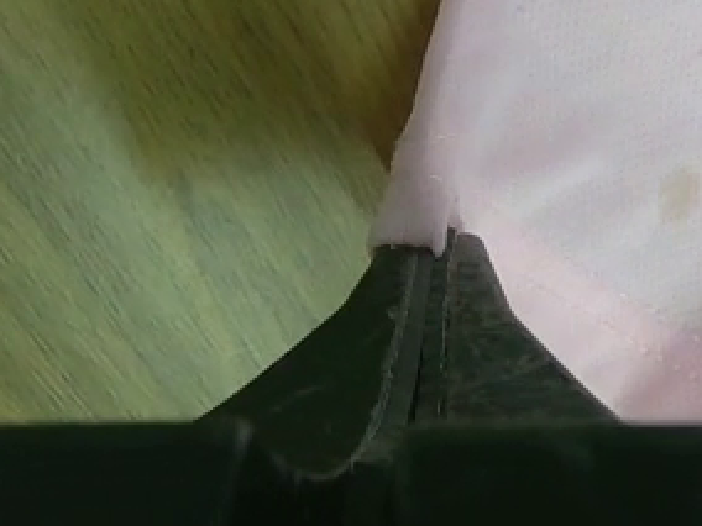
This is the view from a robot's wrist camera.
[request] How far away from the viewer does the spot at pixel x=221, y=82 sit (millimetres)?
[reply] 154 millimetres
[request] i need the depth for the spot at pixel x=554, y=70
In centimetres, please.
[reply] 15.8 centimetres
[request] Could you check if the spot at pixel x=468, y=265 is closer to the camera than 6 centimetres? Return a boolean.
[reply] false
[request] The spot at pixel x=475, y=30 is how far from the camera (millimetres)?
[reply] 152 millimetres
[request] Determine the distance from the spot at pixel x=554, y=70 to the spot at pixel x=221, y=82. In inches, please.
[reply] 2.2 inches
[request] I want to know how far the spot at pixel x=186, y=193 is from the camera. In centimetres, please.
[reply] 16.3 centimetres
